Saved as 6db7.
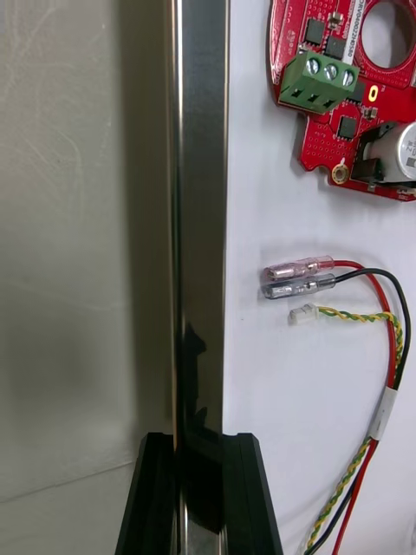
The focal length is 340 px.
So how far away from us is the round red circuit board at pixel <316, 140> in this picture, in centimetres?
10.9 cm
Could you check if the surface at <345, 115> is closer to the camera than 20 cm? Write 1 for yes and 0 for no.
1
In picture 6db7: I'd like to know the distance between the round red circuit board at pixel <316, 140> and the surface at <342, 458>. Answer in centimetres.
13.5 cm
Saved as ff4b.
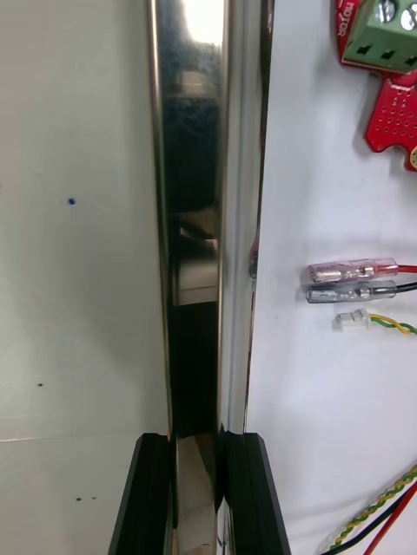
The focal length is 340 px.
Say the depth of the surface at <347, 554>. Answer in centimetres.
21.5 cm
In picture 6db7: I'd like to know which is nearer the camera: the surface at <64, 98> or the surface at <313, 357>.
The surface at <64, 98>
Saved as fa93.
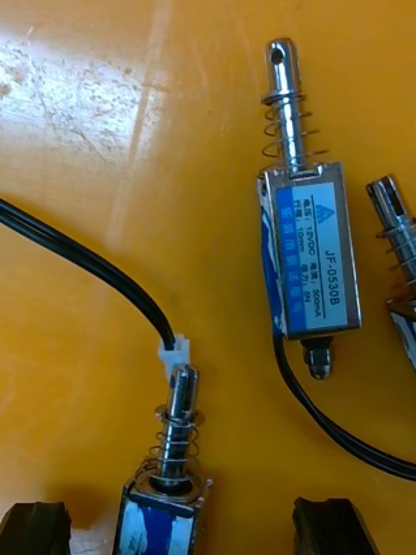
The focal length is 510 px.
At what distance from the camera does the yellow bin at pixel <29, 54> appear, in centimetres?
9.7 cm
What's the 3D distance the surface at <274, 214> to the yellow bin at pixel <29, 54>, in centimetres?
5.7 cm
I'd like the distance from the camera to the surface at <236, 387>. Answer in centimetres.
10.6 cm
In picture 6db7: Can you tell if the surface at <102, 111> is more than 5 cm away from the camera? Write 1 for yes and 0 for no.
1
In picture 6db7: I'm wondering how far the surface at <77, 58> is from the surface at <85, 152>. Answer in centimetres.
2.2 cm
